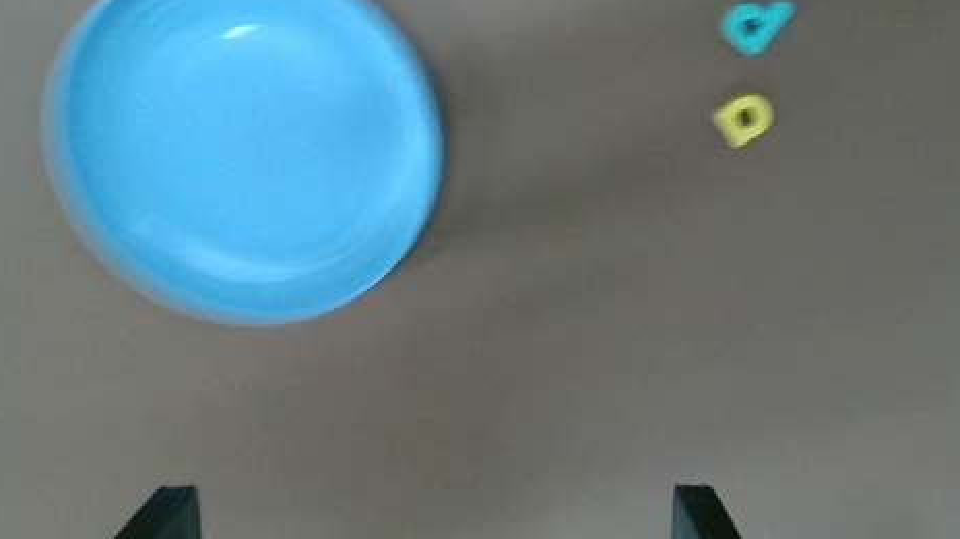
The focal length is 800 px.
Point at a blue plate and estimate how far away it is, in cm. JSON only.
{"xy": [242, 124], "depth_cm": 42.8}
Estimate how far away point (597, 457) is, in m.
0.509
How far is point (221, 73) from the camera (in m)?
0.419
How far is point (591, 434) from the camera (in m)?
0.504
